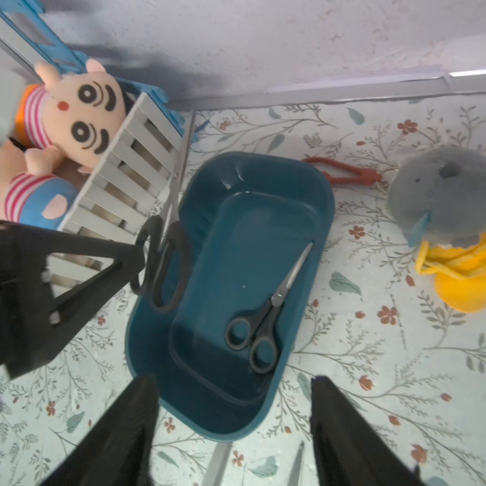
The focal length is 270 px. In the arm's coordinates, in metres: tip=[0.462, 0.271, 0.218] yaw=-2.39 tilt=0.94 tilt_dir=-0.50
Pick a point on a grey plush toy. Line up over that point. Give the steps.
Grey plush toy: pixel (448, 191)
Spot straight below the gripper: (313, 377)
Offset right in the image: about 0.121 m
Offset up in the image: about 0.119 m
Image right, in the arm's axes = (cos(yaw), sin(yaw)) = (cos(-2.39), sin(-2.39)) = (-0.731, -0.683)
Image up, in the arm's axes = (-sin(yaw), cos(yaw)) = (0.683, -0.731)
Move = offset right * image right + offset up * image up = 0.121 * (-0.731, -0.683) + 0.119 * (0.683, -0.731) = (-0.007, -0.170) m
New position = tip + move = (0.462, 0.271) + (-0.007, -0.170) = (0.455, 0.101) m
Length of the move = sqrt((-0.007)^2 + (-0.170)^2) = 0.170 m
Lined up already (within 0.02 m)? 0.170 >= 0.02, so no
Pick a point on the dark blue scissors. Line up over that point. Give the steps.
Dark blue scissors: pixel (253, 326)
Spot straight below the gripper: (313, 377)
Offset right in the image: about -0.056 m
Offset up in the image: about 0.046 m
Image right, in the arm's axes = (cos(yaw), sin(yaw)) = (cos(-2.39), sin(-2.39)) = (-0.731, -0.683)
Image up, in the arm's axes = (-sin(yaw), cos(yaw)) = (0.683, -0.731)
Move = offset right * image right + offset up * image up = -0.056 * (-0.731, -0.683) + 0.046 * (0.683, -0.731) = (0.072, 0.005) m
New position = tip + move = (0.462, 0.271) + (0.072, 0.005) = (0.534, 0.276) m
Length of the move = sqrt(0.072^2 + 0.005^2) = 0.072 m
Lined up already (within 0.02 m)? 0.072 >= 0.02, so no
